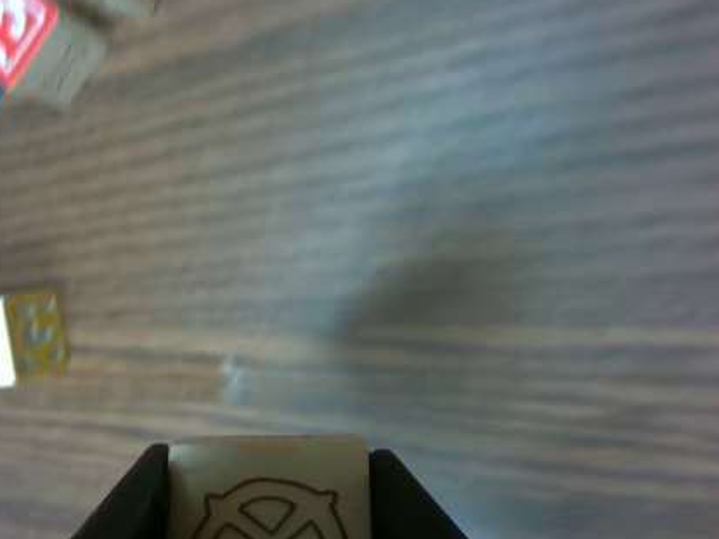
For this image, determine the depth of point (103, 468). Roughly 8.1 inches
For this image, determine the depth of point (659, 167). Roughly 6.9 inches
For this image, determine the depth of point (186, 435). Roughly 7.9 inches
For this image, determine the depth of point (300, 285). Roughly 7.5 inches
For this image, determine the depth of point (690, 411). Roughly 7.0 inches
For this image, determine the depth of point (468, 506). Roughly 7.4 inches
